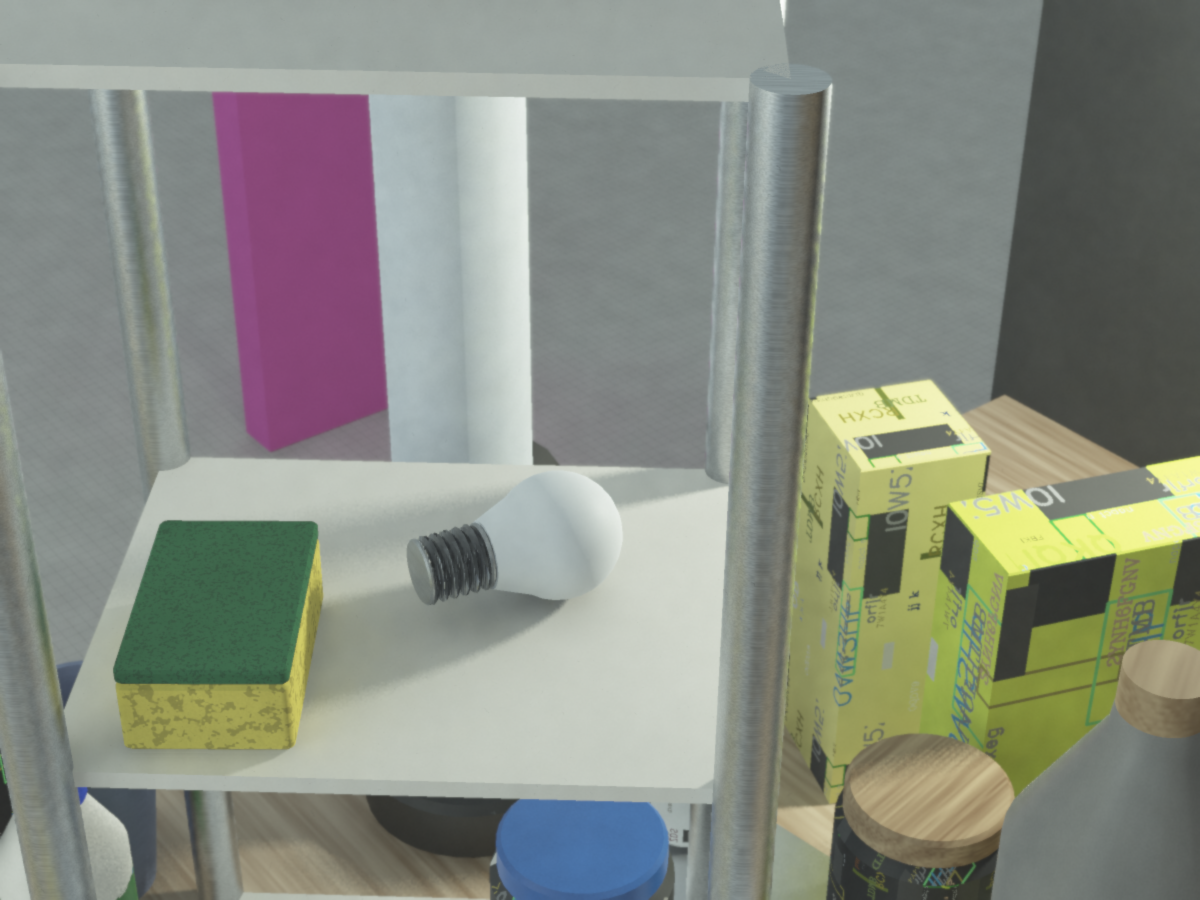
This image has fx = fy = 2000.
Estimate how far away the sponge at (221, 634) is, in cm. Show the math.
Actual span: about 6.9 cm
Edges: (124, 634), (315, 635)
Span in the image = sqrt((315 - 124)^2 + (635 - 634)^2) = 191 px
Depth = focal length * actual span / span in the image = 2000 * 6.9 / 191 = 72.3 cm
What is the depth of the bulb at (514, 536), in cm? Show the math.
Actual span: about 7.8 cm
Edges: (410, 540), (621, 532)
Span in the image = sqrt((621 - 410)^2 + (540 - 532)^2) = 211 px
Depth = focal length * actual span / span in the image = 2000 * 7.8 / 211 = 73.9 cm
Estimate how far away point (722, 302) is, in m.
0.78
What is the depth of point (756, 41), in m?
0.55
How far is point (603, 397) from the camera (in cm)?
289.7
